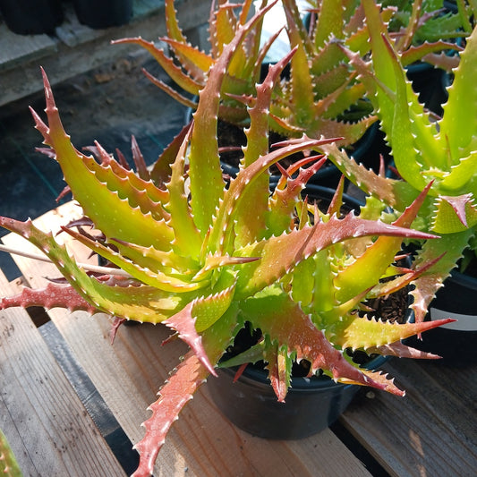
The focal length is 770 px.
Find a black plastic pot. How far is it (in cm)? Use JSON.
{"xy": [274, 413], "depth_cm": 76.3}
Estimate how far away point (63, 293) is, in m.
0.656
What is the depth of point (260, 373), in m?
0.707
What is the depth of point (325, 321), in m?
0.684
